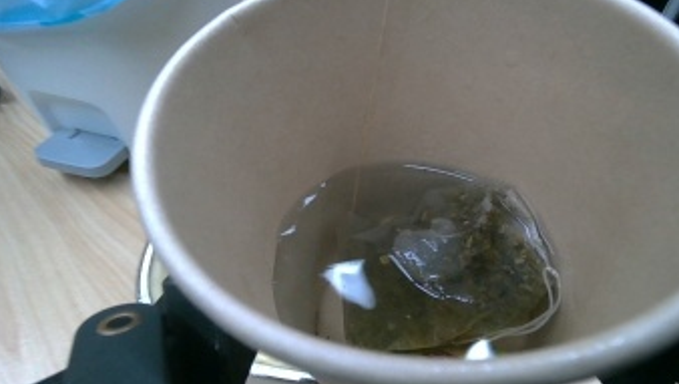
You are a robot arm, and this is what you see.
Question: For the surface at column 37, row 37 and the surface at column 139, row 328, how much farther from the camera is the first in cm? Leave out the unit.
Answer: 23.4

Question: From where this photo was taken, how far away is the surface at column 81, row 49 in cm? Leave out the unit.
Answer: 30.3

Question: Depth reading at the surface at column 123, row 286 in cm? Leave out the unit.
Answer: 31.4

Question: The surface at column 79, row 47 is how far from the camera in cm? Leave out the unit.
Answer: 30.1

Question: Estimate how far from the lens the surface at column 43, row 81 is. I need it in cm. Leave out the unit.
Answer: 33.9

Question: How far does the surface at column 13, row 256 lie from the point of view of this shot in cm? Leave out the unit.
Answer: 33.5

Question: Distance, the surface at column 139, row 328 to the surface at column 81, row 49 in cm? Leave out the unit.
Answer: 29.9

